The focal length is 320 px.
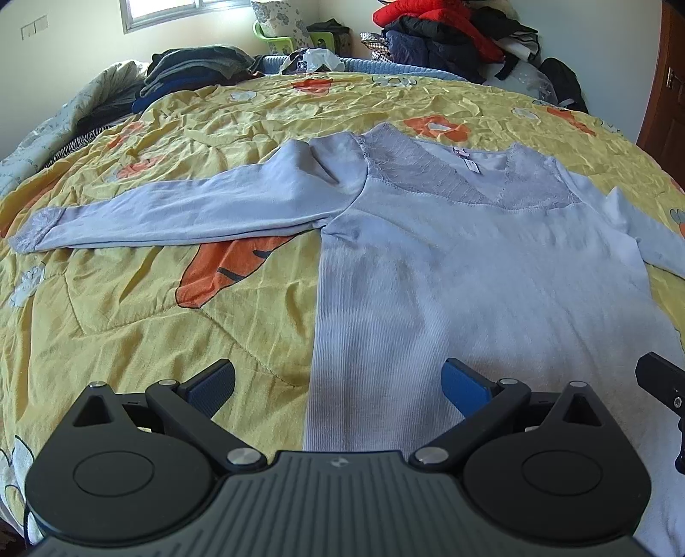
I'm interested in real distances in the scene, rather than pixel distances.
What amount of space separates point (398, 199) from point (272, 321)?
0.479ft

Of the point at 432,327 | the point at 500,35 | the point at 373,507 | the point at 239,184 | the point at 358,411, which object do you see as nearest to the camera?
the point at 373,507

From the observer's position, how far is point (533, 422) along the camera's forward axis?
8.1 centimetres

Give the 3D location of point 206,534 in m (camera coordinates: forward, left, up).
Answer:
(0.036, 0.021, -0.040)

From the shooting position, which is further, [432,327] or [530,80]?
[530,80]

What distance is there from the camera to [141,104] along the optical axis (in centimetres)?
63.3

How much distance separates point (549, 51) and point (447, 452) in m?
2.287

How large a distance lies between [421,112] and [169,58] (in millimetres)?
658

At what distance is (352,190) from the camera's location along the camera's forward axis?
27.0cm

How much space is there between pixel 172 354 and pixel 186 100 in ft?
2.035

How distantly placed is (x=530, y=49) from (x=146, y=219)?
6.756 ft

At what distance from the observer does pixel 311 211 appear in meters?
0.246

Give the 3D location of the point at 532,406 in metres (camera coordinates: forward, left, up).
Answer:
(0.081, -0.061, -0.038)

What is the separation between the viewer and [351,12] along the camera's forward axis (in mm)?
1895

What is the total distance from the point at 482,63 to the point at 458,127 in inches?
54.33

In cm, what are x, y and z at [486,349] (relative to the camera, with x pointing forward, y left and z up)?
(16.7, -8.5, -3.7)

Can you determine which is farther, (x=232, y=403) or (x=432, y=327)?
(x=432, y=327)

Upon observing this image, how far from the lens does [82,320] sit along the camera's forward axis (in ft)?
0.626

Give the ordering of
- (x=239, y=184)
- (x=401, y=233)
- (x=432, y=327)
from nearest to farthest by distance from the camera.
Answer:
(x=432, y=327)
(x=401, y=233)
(x=239, y=184)

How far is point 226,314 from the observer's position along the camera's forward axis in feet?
0.638

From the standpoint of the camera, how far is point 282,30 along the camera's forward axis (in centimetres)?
161.1

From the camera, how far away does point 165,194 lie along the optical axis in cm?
29.3

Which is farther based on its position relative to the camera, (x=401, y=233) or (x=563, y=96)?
(x=563, y=96)
